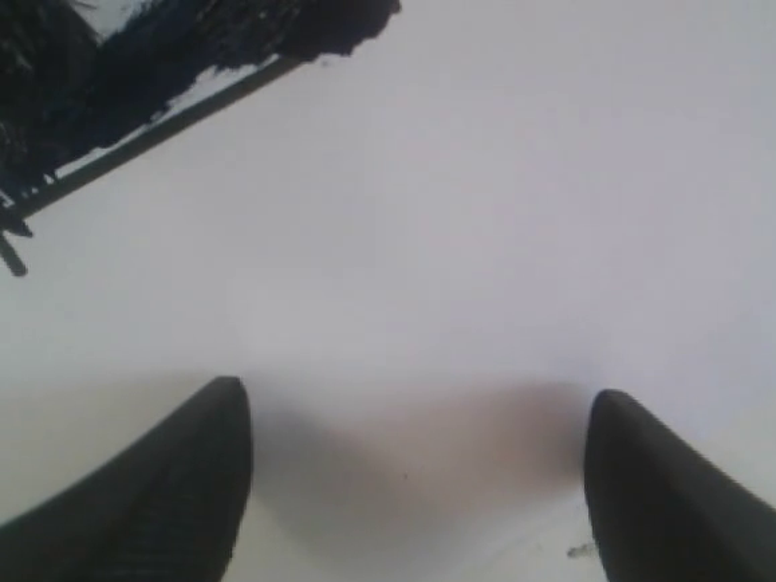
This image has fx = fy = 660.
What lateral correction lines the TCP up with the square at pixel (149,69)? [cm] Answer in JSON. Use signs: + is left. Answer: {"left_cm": 4.9}
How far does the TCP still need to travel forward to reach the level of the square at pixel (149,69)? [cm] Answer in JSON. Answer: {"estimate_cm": 2.5}
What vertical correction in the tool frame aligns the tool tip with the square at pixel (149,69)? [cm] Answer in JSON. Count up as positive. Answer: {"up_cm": 6.8}
